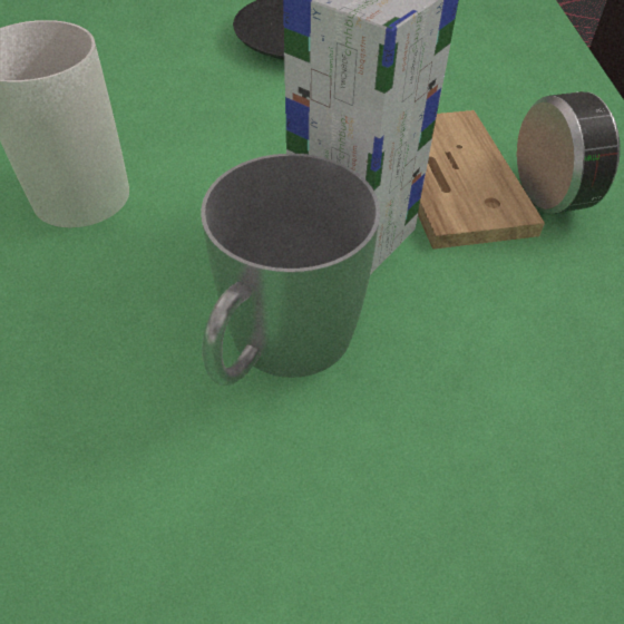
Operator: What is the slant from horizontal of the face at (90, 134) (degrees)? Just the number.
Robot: 89
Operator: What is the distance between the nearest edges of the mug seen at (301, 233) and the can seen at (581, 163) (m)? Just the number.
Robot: 0.167
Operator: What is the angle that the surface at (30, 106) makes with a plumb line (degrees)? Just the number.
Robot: 0
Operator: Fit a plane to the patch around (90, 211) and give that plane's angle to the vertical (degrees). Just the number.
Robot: 3
